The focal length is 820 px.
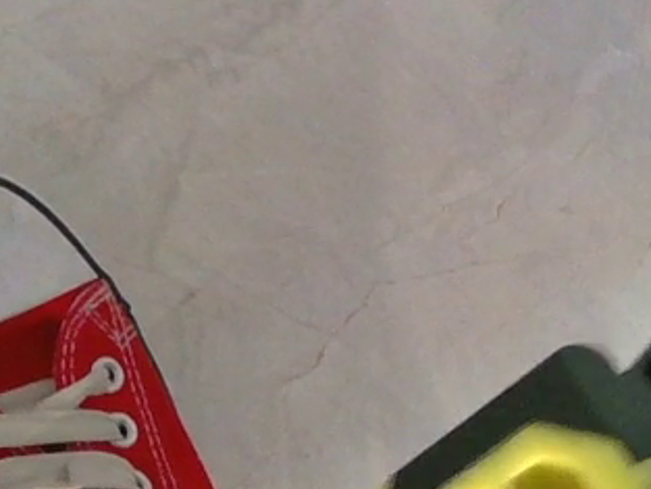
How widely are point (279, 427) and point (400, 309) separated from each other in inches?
3.13

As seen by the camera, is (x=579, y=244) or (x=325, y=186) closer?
(x=325, y=186)

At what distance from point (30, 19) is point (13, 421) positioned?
0.547 feet

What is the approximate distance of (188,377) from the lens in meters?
0.276

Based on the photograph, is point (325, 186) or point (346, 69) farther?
point (346, 69)

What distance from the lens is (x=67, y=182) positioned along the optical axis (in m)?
0.284

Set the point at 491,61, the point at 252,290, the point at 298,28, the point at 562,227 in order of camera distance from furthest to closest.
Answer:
the point at 491,61, the point at 562,227, the point at 298,28, the point at 252,290

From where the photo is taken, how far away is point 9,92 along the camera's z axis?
0.940 ft

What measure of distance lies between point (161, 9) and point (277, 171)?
0.271ft

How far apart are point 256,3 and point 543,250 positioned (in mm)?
182

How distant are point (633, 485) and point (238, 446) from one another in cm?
18.7

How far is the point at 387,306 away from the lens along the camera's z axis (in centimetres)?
33.5

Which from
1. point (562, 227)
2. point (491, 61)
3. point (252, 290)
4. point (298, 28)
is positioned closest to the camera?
point (252, 290)

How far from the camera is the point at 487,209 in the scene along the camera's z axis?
39.5 centimetres

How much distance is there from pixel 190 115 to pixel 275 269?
7.0cm

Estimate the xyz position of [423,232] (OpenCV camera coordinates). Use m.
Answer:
(0.044, -0.005, 0.364)

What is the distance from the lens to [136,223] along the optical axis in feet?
0.954

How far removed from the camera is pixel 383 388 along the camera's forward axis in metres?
0.316

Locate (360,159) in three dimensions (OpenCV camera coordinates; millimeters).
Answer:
(16, -38, 364)

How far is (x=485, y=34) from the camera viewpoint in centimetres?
45.8

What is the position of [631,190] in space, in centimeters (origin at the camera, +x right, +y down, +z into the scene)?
(17.7, -3.1, 46.9)

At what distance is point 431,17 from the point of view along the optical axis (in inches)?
17.23

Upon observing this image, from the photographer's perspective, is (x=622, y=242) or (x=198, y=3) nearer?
(x=198, y=3)
